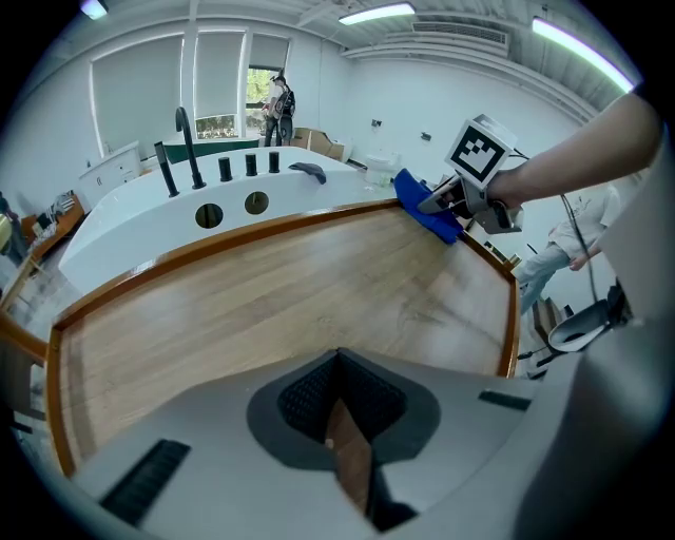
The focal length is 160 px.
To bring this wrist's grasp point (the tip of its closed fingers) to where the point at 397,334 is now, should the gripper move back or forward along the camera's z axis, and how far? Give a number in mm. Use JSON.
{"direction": "forward", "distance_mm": 30}

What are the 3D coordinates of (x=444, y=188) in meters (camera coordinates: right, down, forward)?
(0.169, -0.132, 0.207)

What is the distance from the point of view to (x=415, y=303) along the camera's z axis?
0.17 metres

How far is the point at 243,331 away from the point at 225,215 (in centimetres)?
66.0

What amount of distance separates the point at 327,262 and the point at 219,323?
11.9cm

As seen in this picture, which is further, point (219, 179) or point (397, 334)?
point (219, 179)

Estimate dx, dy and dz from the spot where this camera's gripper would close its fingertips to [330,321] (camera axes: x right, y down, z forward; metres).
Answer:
(-0.014, -0.010, 0.025)

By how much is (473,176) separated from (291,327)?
27.1 cm

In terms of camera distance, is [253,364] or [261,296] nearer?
[253,364]

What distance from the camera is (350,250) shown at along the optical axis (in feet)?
0.64

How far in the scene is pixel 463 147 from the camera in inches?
5.36

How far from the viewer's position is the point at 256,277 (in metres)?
0.14

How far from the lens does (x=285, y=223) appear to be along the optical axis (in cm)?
18.5

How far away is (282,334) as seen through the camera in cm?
11.9

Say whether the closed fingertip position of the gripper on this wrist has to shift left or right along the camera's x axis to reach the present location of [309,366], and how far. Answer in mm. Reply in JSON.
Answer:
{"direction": "left", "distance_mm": 24}

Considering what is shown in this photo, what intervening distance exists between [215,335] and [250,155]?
69.4 cm

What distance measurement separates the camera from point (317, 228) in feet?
0.68

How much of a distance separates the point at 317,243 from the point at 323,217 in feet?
0.16

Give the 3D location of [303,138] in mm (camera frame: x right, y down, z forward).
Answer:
(-558, -2199, 2155)

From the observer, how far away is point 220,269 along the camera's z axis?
13.7 centimetres

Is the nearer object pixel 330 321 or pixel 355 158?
pixel 330 321

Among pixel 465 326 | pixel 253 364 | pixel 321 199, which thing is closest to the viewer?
pixel 253 364

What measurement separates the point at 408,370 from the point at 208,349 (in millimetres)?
138

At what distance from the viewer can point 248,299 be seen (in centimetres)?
12.9

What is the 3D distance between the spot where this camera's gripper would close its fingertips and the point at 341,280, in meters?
0.07

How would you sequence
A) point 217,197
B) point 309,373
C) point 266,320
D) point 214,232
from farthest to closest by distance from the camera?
point 214,232
point 217,197
point 266,320
point 309,373

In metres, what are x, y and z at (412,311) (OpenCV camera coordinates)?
(0.081, 0.043, 0.159)
